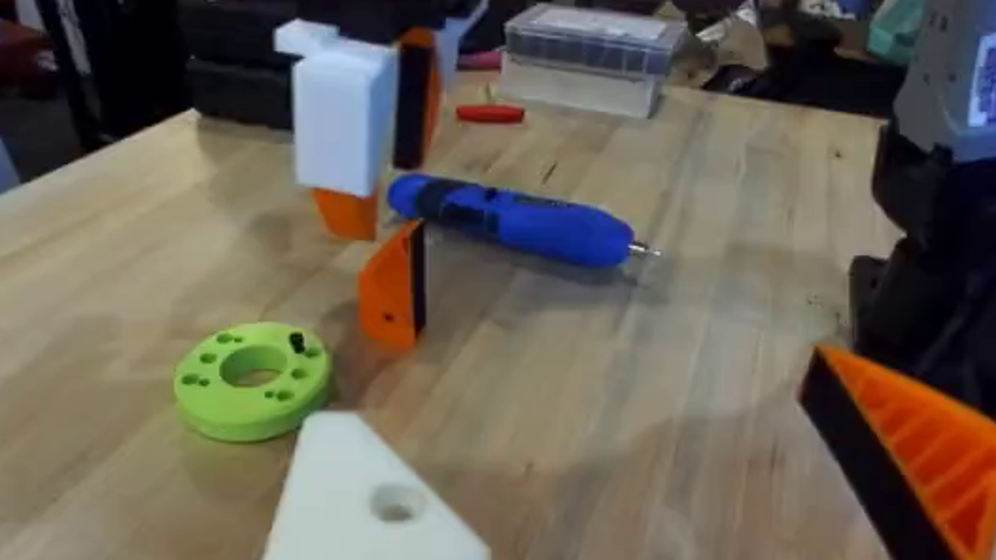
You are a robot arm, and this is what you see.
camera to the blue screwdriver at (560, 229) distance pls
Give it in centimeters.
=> 52.0 cm.
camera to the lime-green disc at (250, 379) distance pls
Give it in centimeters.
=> 42.0 cm.
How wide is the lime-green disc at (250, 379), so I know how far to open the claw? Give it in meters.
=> 0.086 m.
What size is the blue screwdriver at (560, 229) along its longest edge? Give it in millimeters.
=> 227 mm.
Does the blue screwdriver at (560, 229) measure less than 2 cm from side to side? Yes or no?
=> No.
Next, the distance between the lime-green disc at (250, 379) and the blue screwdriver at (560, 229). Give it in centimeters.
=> 24.7 cm.
